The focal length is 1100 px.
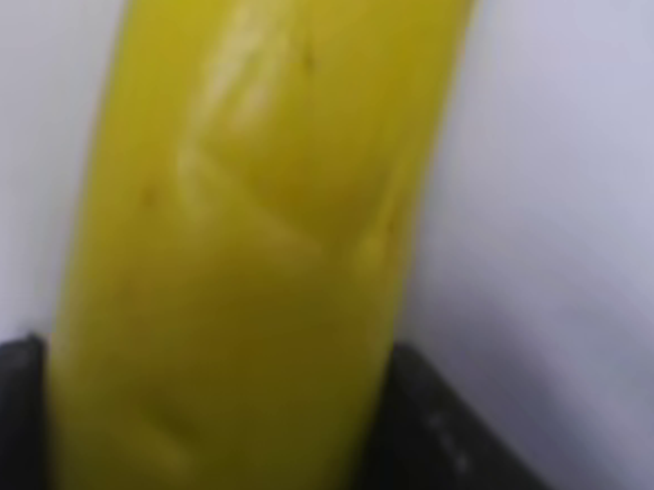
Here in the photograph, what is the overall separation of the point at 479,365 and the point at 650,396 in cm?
1.9

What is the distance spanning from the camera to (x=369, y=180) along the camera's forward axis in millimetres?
96

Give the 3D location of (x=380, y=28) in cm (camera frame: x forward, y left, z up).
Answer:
(9.5, -0.5, 1.9)

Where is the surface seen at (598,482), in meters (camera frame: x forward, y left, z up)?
(0.131, -0.029, -0.026)

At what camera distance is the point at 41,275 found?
124mm

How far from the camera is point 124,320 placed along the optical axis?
0.309 feet

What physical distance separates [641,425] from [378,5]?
62mm

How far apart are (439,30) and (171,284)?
3.3cm

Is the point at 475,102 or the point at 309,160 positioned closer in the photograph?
the point at 309,160

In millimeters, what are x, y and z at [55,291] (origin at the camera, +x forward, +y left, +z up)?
(125, 31, -5)

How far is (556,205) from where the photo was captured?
0.131m

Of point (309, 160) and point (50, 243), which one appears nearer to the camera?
point (309, 160)

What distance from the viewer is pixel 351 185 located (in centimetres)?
9.5

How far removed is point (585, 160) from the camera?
132 mm

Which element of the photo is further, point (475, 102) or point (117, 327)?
point (475, 102)

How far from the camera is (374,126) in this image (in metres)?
0.096

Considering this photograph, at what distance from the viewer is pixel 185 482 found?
0.315 feet

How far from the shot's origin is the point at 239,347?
0.094 metres

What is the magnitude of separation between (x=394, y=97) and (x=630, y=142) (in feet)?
0.149

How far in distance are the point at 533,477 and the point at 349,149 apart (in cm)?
3.0
